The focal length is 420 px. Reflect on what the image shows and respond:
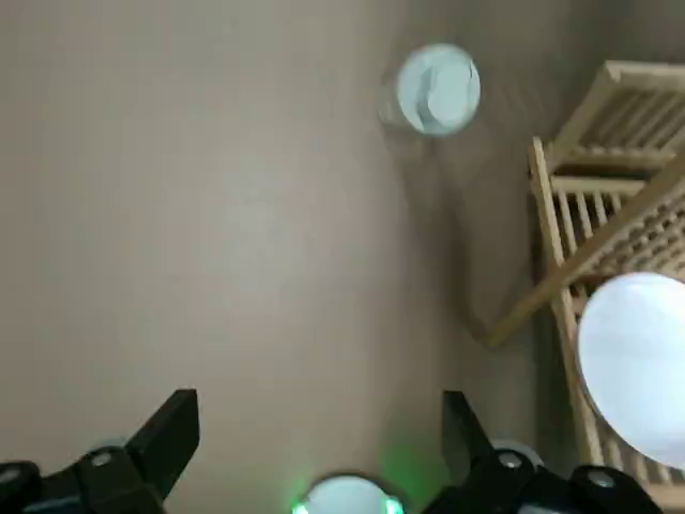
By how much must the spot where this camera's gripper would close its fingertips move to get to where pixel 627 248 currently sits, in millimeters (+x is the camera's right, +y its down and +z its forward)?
(280, -64, 238)

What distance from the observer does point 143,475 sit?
105 millimetres

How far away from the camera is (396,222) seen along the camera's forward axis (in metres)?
0.559

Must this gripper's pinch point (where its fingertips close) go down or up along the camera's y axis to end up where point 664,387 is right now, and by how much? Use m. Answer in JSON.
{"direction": "down", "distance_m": 0.076}

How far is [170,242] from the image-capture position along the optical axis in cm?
56.2

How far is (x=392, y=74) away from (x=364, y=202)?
15.9cm

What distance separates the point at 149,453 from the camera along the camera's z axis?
10.8 cm

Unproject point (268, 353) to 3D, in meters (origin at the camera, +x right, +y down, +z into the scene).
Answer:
(-0.114, 0.136, 0.620)

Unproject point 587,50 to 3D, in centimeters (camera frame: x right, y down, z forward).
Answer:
(28.9, -25.3, 49.0)

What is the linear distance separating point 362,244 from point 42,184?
0.423 meters

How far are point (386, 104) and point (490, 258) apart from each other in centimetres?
25.2

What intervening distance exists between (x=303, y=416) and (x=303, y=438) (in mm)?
44

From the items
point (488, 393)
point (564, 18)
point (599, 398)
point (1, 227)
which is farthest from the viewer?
point (488, 393)

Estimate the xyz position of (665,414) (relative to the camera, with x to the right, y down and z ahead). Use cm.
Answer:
(32.1, 15.2, 41.1)

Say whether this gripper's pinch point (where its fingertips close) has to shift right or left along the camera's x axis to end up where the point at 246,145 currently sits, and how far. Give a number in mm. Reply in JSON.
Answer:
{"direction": "left", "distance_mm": 114}

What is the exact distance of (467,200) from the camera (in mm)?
550

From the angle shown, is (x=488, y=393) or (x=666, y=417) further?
(x=488, y=393)

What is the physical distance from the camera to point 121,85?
0.495 m

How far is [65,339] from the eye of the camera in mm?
602

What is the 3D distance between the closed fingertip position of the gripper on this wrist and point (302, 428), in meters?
0.555

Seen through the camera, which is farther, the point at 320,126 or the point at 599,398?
the point at 320,126

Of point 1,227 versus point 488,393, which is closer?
point 1,227

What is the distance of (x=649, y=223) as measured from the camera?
1.199 feet

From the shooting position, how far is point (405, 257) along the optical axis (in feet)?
1.889

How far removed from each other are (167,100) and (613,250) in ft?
1.725

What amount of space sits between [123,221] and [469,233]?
465mm

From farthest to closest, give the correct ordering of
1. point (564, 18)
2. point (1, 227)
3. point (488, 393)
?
point (488, 393), point (1, 227), point (564, 18)
